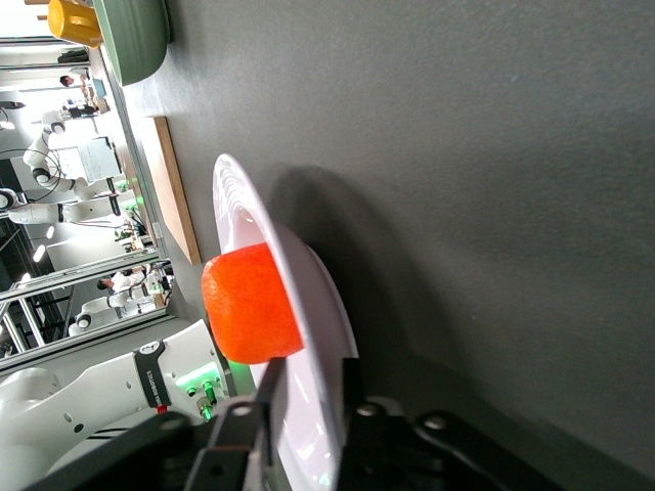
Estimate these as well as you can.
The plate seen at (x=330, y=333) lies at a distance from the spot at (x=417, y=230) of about 5.0 cm.
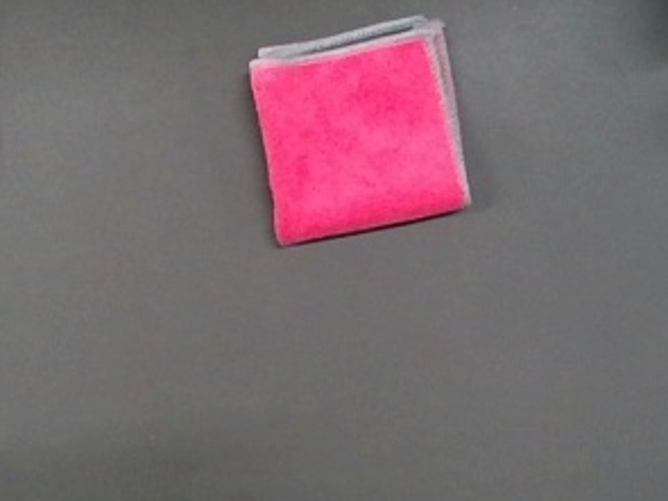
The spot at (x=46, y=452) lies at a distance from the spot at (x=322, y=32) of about 33.2 cm.
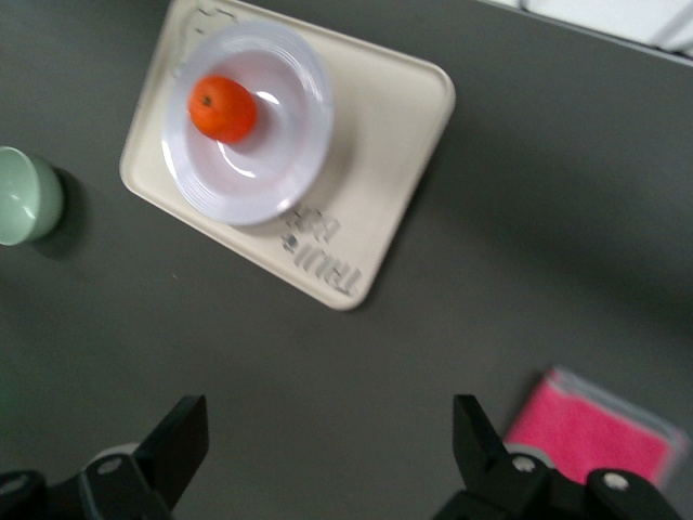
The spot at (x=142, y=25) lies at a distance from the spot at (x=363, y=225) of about 41.0 cm.
